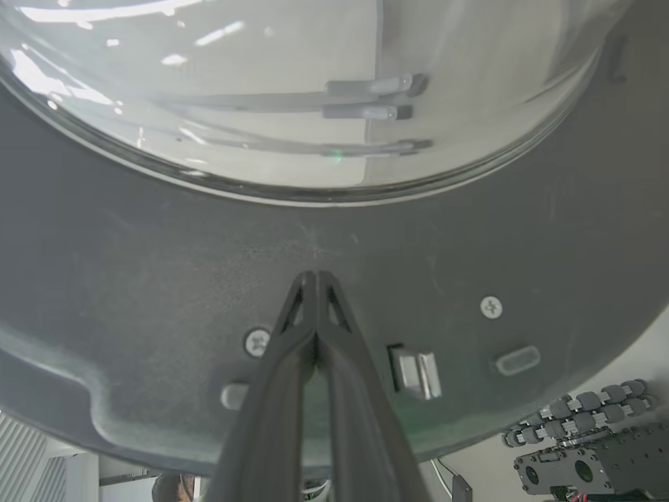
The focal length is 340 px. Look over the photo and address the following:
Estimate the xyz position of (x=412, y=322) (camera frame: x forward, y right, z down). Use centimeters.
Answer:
(13.0, 2.9, 2.7)

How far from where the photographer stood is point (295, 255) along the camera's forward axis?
0.452 feet

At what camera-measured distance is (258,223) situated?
5.73 inches

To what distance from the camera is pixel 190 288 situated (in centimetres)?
12.4

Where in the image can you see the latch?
(412, 369)

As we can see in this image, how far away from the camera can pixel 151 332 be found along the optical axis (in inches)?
4.46

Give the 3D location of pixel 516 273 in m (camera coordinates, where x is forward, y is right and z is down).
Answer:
(0.147, 0.075, 0.010)

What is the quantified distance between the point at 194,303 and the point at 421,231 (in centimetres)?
9.8

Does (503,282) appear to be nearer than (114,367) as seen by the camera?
No

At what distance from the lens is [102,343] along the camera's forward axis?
108 mm

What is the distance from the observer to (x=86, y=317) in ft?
0.36

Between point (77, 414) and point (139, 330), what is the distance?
3.2 centimetres

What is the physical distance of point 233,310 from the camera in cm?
12.3

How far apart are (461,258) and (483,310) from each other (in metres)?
0.02

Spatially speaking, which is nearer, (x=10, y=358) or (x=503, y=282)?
(x=10, y=358)

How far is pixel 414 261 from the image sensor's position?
0.14 m

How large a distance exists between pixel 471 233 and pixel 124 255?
14.5cm
